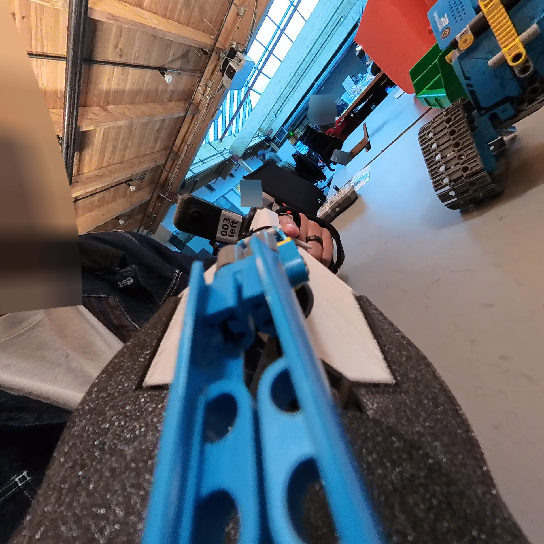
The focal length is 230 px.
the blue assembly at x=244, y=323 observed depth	76mm
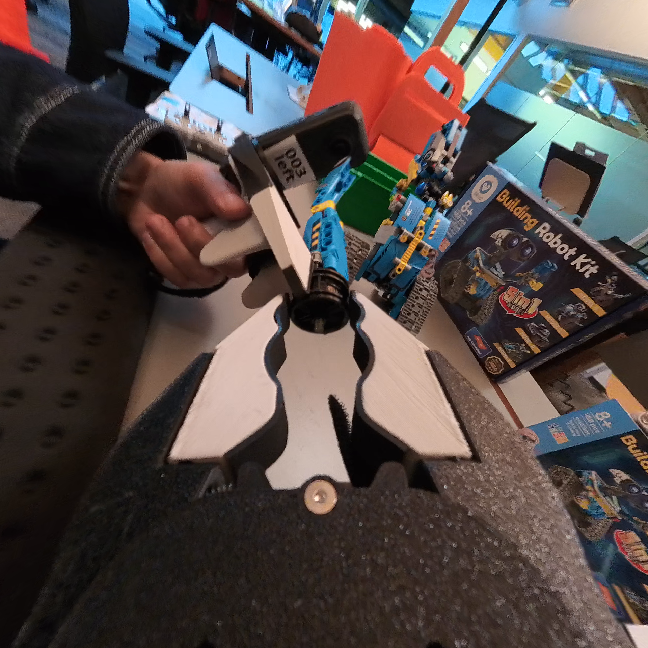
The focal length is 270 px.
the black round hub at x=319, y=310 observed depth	132mm
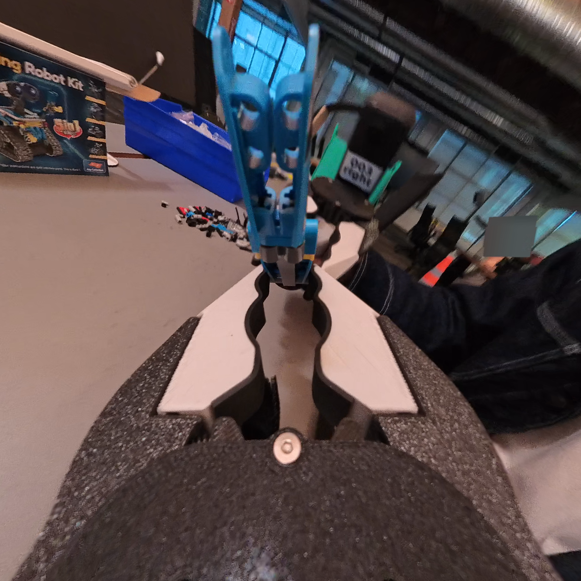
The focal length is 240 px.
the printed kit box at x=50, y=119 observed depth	306mm
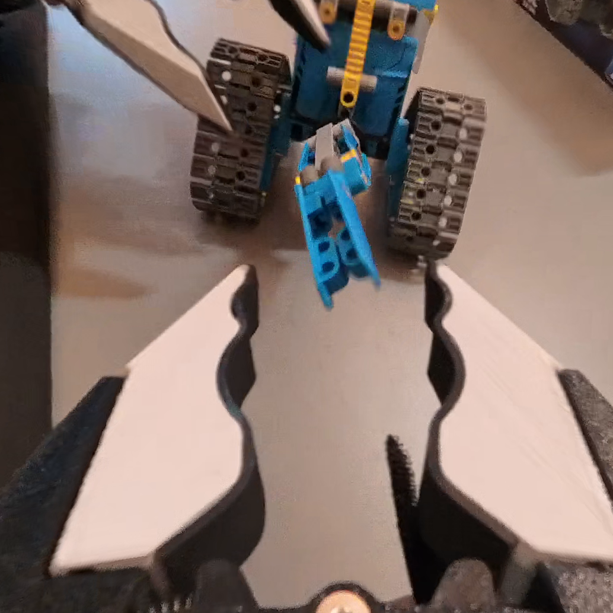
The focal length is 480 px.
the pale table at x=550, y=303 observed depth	291mm
